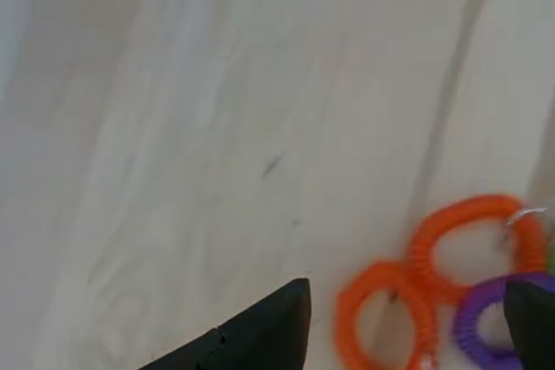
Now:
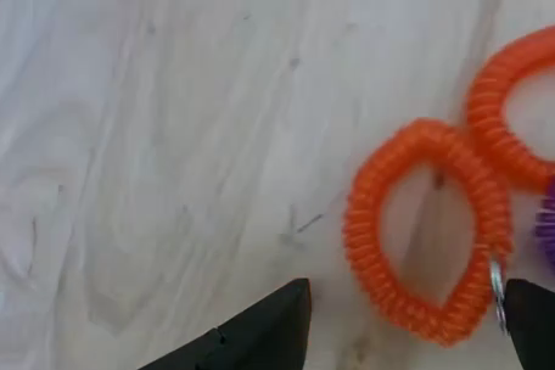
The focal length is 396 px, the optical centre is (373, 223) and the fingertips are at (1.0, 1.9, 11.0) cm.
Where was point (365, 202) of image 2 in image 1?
[345, 312]
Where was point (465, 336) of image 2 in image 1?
out of view
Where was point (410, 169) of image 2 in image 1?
[373, 292]
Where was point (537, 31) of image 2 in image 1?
[451, 203]
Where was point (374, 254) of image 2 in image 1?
[351, 346]
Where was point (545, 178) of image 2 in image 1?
[458, 299]
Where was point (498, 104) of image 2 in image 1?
[427, 252]
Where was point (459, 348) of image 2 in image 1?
out of view
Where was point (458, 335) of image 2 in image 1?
out of view
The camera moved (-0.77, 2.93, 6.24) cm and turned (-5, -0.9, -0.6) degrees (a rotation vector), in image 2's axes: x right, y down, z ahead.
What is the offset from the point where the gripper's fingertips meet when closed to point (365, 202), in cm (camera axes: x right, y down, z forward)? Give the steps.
In image 1: (345, 312)
Lens distortion: small
With the camera's turn undone = (345, 312) rotated by (5, 0.9, 0.6) degrees = (351, 276)
Parallax in y = 276 - 202 = 74 px
Pixels from centre = 276 - 223 = 53 px
Depth = (focal length × move down - pixels from centre × move ahead) / parallax = (396 × 2.93 - 53 × 6.24) / 74 = (1160.28 - 330.72) / 74 = 829.56 / 74 = 11.2 cm
Right of the camera = (x - centre x) × depth / focal length = (365 - 373) × 11.2 / 396 = -0.2 cm
Down from the camera = (y - centre y) × depth / focal length = (202 - 223) × 11.2 / 396 = -0.6 cm
From the fingertips = (right, down, depth) - fingertips = (-0.2, -0.6, 11.2) - (1.0, 1.9, 11.0) = (-1.2, -2.5, 0.2) cm
Would the fingertips close on that exact spot? no
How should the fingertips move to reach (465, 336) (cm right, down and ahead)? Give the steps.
In image 1: out of view, so can't triangulate
Estimated depth ≈ 10.4 cm
Right of the camera = (x - centre x) × depth / focal length = (465 - 373) × 10.4 / 396 = 2.4 cm
Down from the camera = (y - centre y) × depth / focal length = (336 - 223) × 10.4 / 396 = 3.0 cm
From the fingertips = (right, down, depth) - fingertips = (2.4, 3.0, 10.4) - (1.0, 1.9, 11.0) = (1.4, 1.1, -0.6) cm
Would the fingertips close on that exact spot? yes
